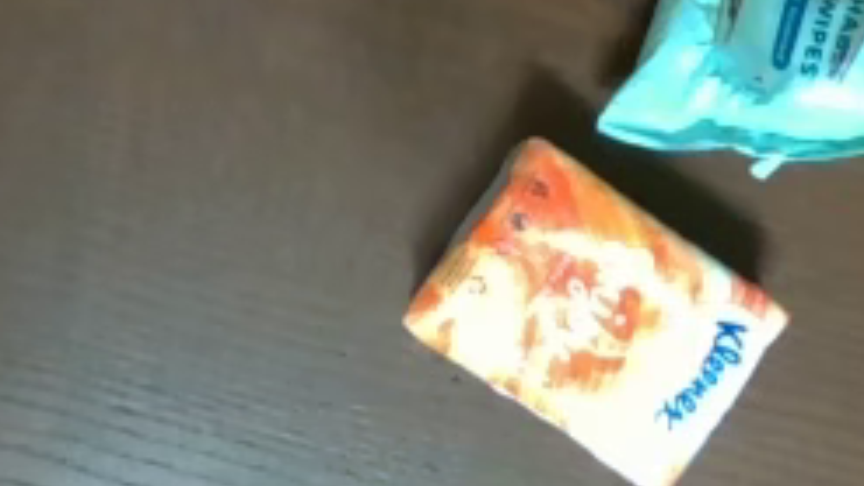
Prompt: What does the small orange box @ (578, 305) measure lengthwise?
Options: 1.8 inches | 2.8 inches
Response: 2.8 inches

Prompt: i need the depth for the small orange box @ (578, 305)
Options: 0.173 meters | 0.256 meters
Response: 0.256 meters

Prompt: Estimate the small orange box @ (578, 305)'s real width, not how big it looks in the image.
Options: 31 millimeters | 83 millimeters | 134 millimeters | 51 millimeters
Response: 51 millimeters

